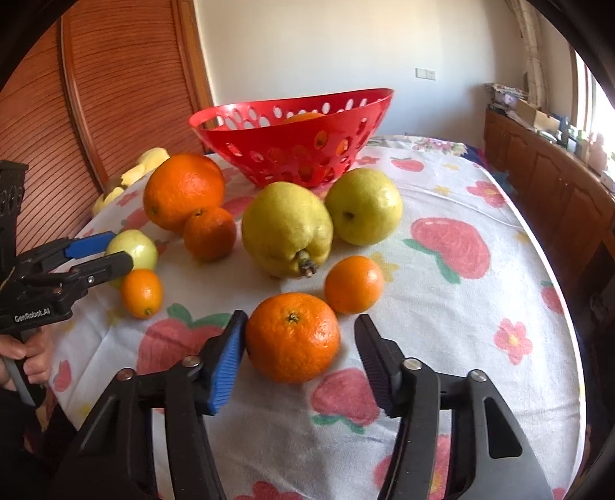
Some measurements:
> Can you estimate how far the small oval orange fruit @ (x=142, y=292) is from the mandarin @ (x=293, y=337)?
12 cm
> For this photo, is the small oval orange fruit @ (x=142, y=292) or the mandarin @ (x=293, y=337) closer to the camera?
the mandarin
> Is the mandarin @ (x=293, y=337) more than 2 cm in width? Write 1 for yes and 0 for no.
1
